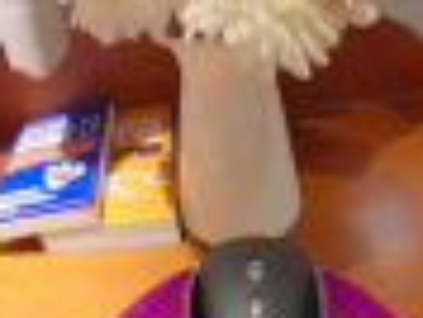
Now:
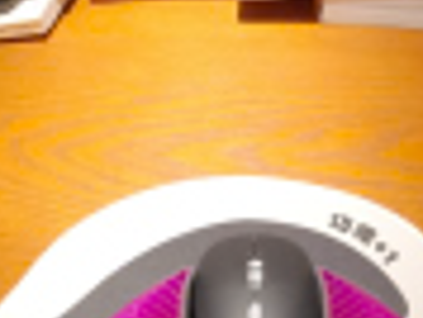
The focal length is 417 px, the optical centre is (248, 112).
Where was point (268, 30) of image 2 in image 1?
[12, 263]
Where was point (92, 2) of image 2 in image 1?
out of view
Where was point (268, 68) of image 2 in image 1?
[3, 302]
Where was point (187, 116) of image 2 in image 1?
out of view
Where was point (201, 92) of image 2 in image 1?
out of view
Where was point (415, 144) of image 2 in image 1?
out of view
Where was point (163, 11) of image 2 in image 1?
out of view
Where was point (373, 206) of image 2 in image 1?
out of view
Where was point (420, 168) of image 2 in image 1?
out of view
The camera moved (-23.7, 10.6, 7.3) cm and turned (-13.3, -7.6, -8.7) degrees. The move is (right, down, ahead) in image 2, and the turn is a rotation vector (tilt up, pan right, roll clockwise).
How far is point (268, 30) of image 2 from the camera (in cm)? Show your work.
Same point in image 1: (12, 263)
Lens distortion: too large to triangulate
Depth by eye ≈ 36.4 cm
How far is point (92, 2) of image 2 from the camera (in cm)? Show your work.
Same point in image 1: out of view, so can't triangulate
Depth by eye ≈ 41.3 cm
